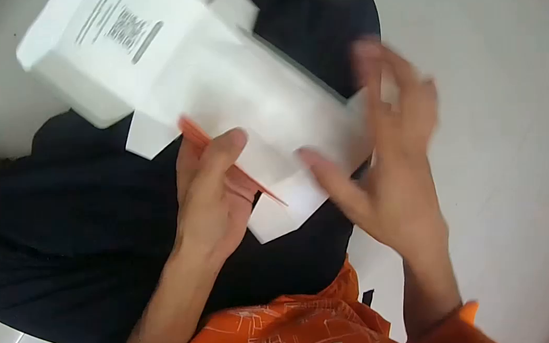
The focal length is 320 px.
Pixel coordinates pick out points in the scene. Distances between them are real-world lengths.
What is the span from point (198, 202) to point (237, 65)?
115mm

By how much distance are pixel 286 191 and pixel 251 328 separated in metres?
0.156

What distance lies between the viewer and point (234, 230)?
27.1cm

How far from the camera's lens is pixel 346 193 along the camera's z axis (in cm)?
22.5

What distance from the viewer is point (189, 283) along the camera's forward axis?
0.251 metres

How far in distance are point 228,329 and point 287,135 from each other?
0.674 feet

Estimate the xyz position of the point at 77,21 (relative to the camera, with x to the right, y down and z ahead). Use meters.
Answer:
(-0.174, -0.141, 0.226)

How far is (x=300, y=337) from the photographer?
0.287 metres

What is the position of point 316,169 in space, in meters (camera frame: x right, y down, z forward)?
(0.030, -0.002, 0.227)

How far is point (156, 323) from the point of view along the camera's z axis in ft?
0.828

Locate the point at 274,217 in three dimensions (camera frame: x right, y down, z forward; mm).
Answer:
(0, 42, 291)

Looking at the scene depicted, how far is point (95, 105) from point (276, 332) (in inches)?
11.14

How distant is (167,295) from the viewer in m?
0.249

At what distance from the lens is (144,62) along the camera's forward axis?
24.5 centimetres

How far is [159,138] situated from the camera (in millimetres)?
258

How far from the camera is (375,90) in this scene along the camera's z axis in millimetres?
209
